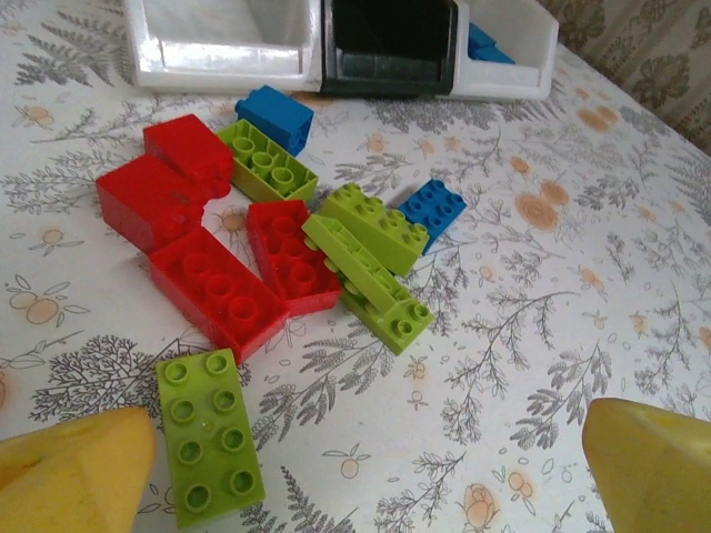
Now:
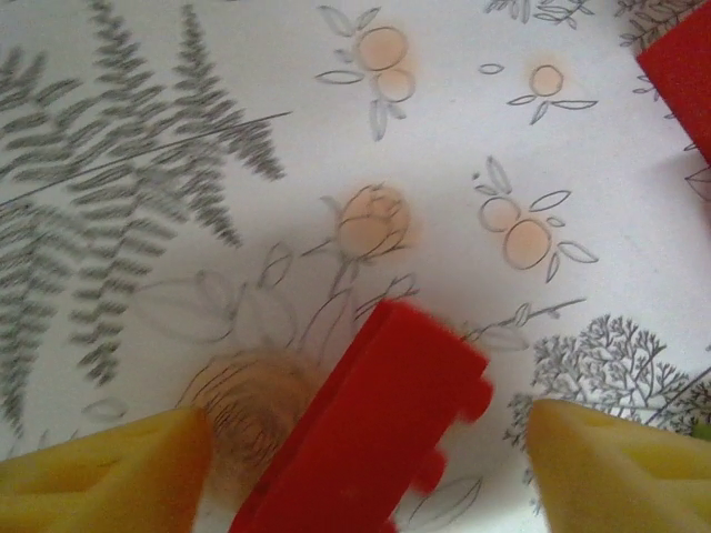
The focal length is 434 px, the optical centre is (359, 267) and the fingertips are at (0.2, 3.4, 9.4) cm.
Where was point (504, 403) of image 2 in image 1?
[29, 396]
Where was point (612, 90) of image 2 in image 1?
[92, 235]
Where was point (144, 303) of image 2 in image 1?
out of view
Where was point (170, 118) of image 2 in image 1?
out of view
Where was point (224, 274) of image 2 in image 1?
out of view
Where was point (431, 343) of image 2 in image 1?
out of view
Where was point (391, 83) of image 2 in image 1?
out of view
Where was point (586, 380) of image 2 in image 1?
[87, 371]
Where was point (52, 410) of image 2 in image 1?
out of view
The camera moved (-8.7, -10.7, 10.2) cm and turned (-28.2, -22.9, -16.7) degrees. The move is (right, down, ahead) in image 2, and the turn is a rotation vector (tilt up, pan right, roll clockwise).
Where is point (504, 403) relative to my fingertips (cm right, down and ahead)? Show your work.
In image 1: (29, 396)
Lens distortion: small
Without the rotation = (29, 396) rotated by (28.2, 22.9, 16.7) degrees = (254, 112)
Disparity in y = 112 - 403 = -291 px
Pixels from centre = 112 - 267 = -155 px
Depth = (focal length * move down - pixels from centre * move ahead) / disparity = (434 * (-10.7) - (-155) * 10.2) / (-291) = (-4643.8 - (-1581)) / (-291) = -3062.8 / (-291) = 10.5 cm
Right of the camera = (x - centre x) * depth / focal length = (504 - 359) * 10.5 / 434 = 3.5 cm
Down from the camera = (y - centre y) * depth / focal length = (403 - 267) * 10.5 / 434 = 3.3 cm
From the fingertips = (right, down, depth) - fingertips = (3.5, 3.3, 10.5) - (0.2, 3.4, 9.4) = (3.3, -0.1, 1.1) cm
Would closing now pinch that exact spot? maybe
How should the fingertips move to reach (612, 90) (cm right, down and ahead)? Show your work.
In image 1: (92, 235)
Lens distortion: small
Without the rotation = (92, 235) rotated by (28.2, 22.9, 16.7) degrees = (317, -44)
Disparity in x = 317 - 612 = -295 px
Pixels from centre = 317 - 359 = -42 px
Depth = (focal length * move right - pixels from centre * move ahead) / disparity = (434 * (-8.7) - (-42) * 10.2) / (-295) = (-3775.8 - (-428.4)) / (-295) = -3347.4 / (-295) = 11.3 cm
Right of the camera = (x - centre x) * depth / focal length = (612 - 359) * 11.3 / 434 = 6.6 cm
Down from the camera = (y - centre y) * depth / focal length = (90 - 267) * 11.3 / 434 = -4.6 cm
From the fingertips = (right, down, depth) - fingertips = (6.6, -4.6, 11.3) - (0.2, 3.4, 9.4) = (6.4, -8.0, 1.9) cm
Would closing now pinch that exact spot? no
